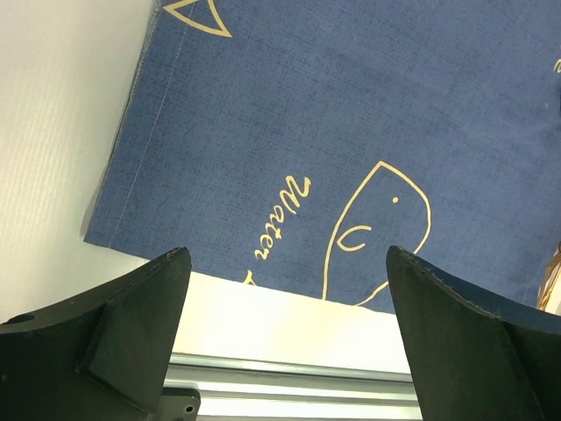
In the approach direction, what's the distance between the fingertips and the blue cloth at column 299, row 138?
16 cm

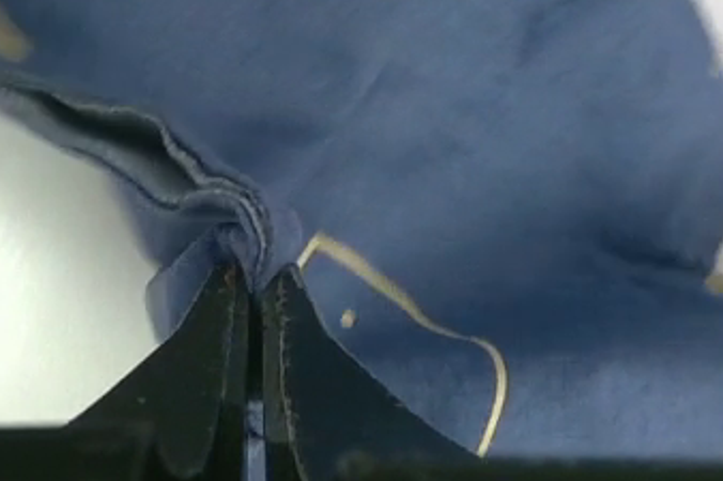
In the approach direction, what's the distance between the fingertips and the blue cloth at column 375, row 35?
17 cm

